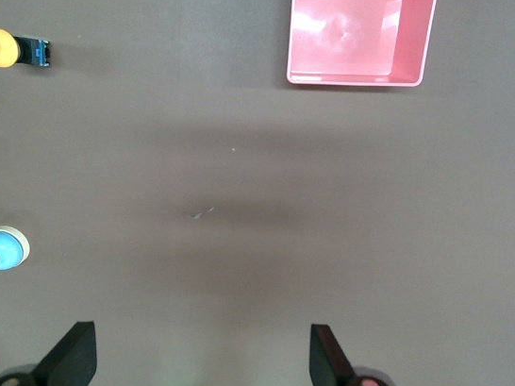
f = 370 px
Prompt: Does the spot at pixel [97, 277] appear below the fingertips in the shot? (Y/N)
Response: N.

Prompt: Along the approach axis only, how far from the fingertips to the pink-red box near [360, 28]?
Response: It's 11.7in.

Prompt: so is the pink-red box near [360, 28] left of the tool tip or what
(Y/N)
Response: N

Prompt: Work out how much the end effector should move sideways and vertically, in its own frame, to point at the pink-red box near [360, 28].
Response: Move 6.7in to the right and 9.1in up.

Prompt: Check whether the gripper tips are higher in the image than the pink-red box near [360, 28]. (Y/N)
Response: N.

